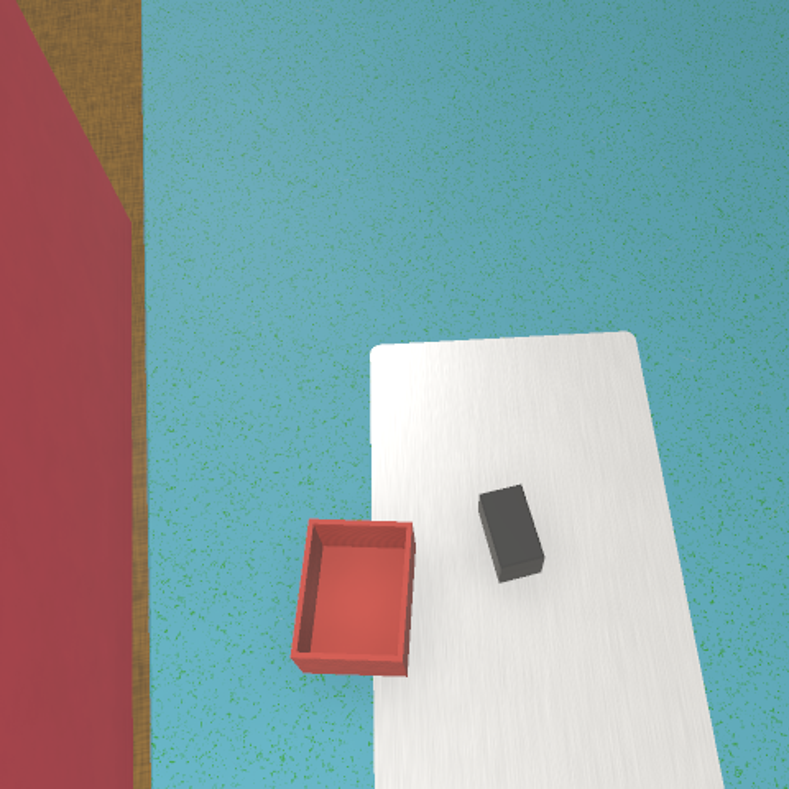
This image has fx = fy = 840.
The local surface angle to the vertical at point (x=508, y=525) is 90 deg.
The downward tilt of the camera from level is 60 deg.
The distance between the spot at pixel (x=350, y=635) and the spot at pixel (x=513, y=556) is 4.9 inches.
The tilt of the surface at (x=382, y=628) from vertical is 90 deg.
